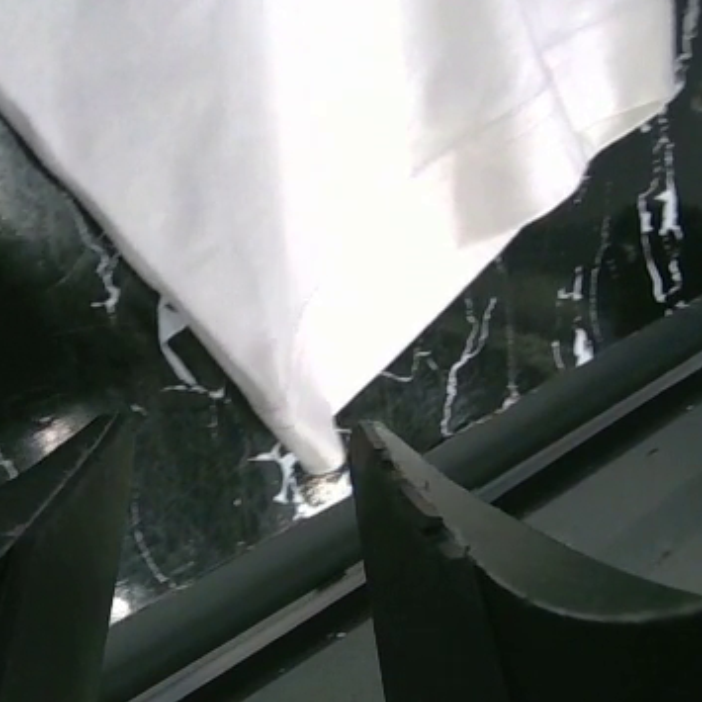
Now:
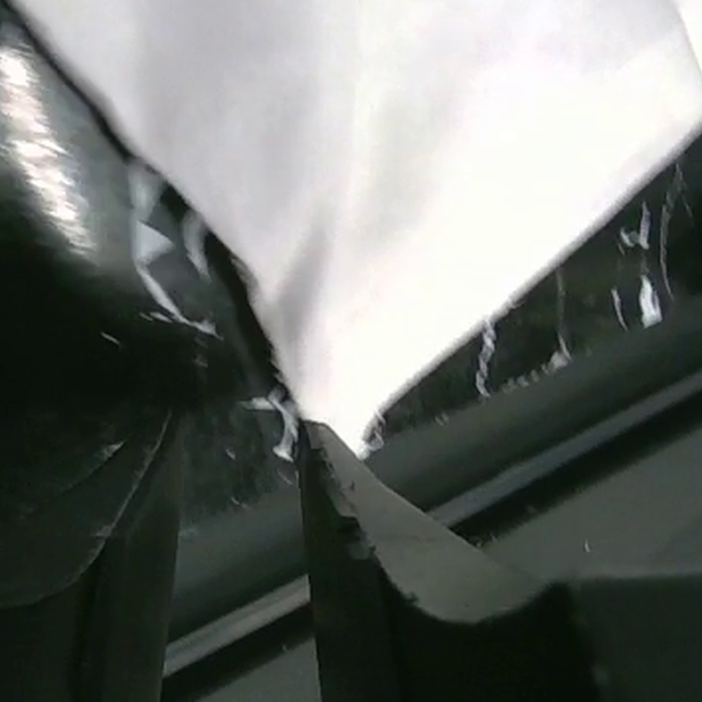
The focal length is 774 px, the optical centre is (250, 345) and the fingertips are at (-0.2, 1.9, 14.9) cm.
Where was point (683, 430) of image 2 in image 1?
[609, 453]
